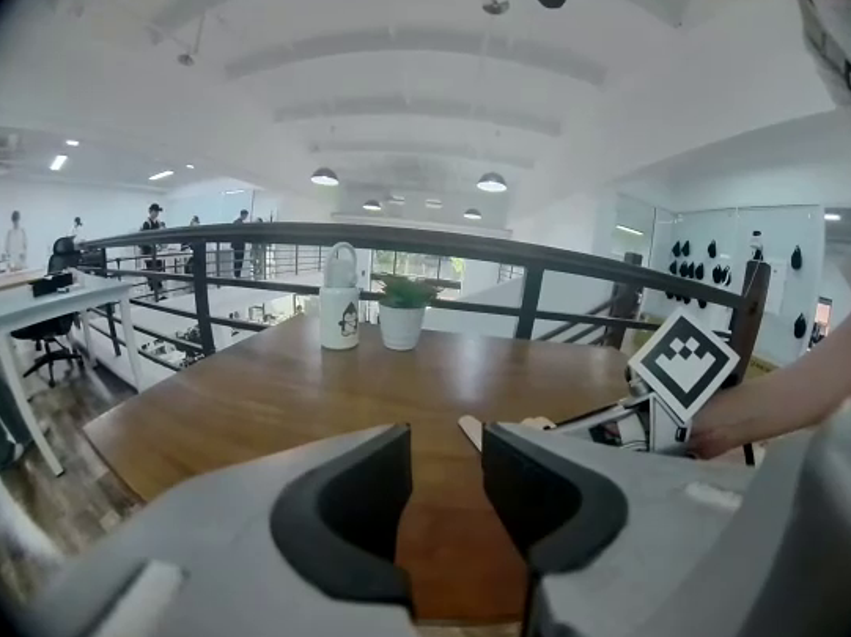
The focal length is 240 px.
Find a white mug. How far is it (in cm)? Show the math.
Location: (338, 318)
Edge pixels: (320, 296), (359, 296)
Apparent size = 359 - 320 = 39 px
Actual size ≈ 7.8 cm
Depth = focal length × actual size / apparent size = 240 × 7.8 / 39 = 48.0 cm
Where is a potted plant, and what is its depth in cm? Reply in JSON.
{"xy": [400, 312], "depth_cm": 46.8}
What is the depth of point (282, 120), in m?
3.211
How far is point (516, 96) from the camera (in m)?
2.714
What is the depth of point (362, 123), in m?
3.611
